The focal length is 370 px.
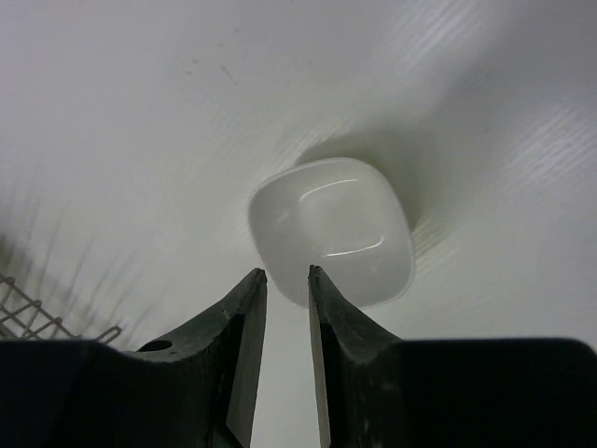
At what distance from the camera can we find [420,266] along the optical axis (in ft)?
0.865

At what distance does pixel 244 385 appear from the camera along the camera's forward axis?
100 mm

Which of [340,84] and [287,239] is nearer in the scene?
[340,84]

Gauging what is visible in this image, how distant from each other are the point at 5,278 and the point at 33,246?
0.070 meters

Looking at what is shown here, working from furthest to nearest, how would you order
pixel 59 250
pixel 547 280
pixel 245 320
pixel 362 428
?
pixel 59 250 → pixel 547 280 → pixel 245 320 → pixel 362 428

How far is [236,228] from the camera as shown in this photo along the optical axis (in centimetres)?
29.8

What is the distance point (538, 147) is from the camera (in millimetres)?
214

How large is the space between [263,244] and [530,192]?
187mm

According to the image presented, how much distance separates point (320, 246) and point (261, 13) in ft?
0.536

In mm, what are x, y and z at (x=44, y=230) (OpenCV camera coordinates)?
(-258, 3, 368)

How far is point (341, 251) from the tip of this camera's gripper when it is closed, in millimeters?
134

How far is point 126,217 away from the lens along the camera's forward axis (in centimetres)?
32.9

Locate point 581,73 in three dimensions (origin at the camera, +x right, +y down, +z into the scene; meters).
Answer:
(0.151, -0.082, 0.195)

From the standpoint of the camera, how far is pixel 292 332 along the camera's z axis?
0.321 metres

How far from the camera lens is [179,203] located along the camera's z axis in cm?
30.6

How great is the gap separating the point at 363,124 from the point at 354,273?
11.0 cm

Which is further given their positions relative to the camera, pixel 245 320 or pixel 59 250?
pixel 59 250

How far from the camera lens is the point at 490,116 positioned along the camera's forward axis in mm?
216

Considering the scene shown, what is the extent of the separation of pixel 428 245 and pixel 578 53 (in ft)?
0.442

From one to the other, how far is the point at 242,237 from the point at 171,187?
0.238ft

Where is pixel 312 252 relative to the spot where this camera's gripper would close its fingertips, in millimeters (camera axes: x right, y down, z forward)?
(15, 1, 136)

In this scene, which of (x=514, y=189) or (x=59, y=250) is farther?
(x=59, y=250)

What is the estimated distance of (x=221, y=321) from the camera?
0.295 ft

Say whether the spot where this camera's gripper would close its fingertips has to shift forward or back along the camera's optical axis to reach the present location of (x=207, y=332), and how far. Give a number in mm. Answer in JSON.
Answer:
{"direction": "back", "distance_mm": 67}

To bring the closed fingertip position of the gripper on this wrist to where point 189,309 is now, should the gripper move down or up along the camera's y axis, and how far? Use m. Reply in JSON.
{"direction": "down", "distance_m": 0.059}

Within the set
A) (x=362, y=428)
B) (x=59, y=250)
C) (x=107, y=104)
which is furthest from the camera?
(x=59, y=250)

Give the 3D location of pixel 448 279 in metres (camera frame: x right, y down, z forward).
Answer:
(0.105, 0.037, 0.261)
